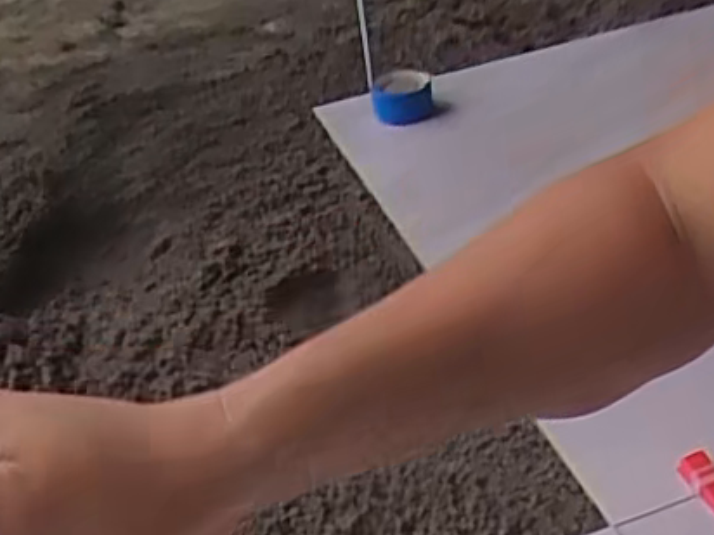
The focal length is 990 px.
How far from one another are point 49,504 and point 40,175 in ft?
2.826

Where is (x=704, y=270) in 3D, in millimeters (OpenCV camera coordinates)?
(138, 1, 393)

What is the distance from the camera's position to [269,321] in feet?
3.080

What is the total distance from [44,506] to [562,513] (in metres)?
0.473

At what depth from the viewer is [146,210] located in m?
1.123

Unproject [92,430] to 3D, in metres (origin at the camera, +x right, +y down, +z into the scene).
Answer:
(-0.085, 0.052, 0.323)

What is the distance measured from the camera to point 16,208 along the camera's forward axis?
1.074 metres

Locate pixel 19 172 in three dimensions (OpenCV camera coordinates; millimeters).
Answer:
(-381, -108, 1128)

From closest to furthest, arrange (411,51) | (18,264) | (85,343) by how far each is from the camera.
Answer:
(85,343), (18,264), (411,51)

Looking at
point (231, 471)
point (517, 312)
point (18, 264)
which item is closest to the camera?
point (231, 471)

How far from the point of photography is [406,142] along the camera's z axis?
1169mm

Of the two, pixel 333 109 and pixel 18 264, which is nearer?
pixel 18 264

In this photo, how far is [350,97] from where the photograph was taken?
127.5cm

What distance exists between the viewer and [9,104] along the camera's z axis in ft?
5.198

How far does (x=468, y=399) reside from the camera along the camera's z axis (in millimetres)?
374

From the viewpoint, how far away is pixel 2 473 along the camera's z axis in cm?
30.6

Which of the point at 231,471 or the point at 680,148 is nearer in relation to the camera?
the point at 231,471

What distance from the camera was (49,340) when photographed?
2.999 feet

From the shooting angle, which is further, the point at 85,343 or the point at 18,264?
the point at 18,264

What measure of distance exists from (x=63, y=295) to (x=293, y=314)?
0.835ft

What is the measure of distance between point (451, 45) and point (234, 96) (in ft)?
1.026

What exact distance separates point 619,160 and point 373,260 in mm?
607

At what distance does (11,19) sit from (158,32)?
0.271 meters
